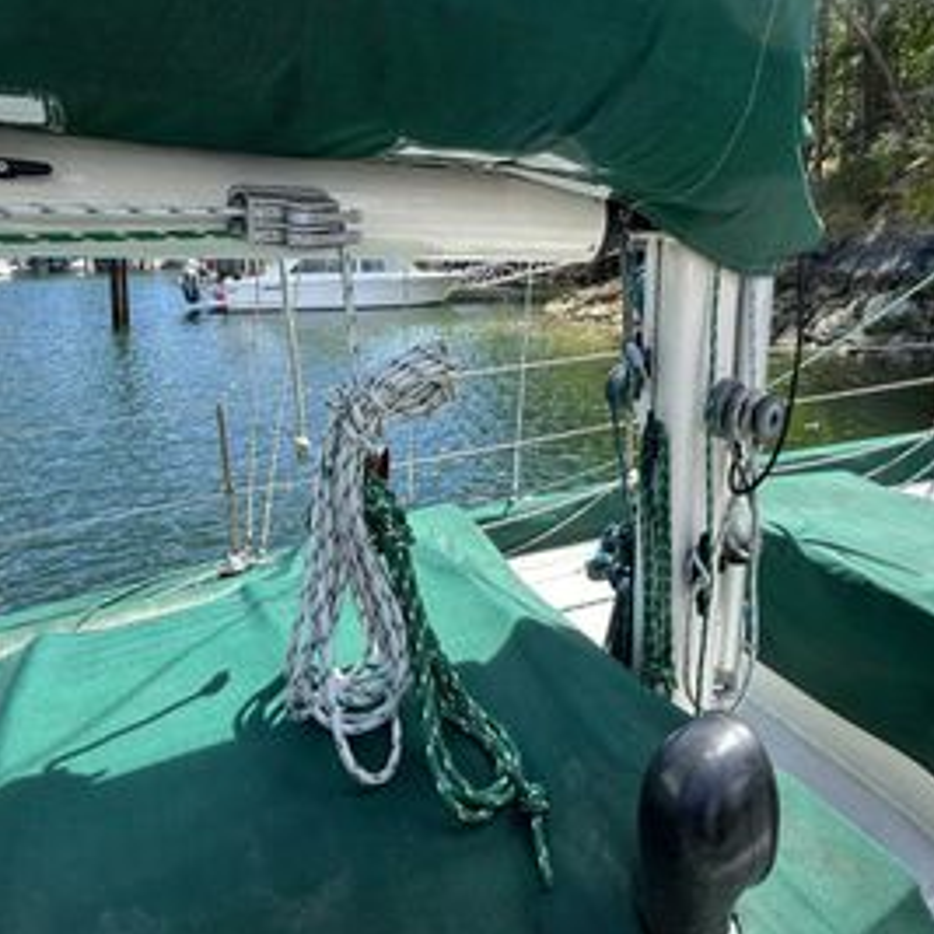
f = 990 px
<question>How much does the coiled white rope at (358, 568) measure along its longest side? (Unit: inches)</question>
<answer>18.4 inches</answer>
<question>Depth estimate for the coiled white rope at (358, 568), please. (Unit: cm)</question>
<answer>115.0 centimeters</answer>
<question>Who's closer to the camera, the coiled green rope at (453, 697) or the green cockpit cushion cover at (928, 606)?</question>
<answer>the coiled green rope</answer>
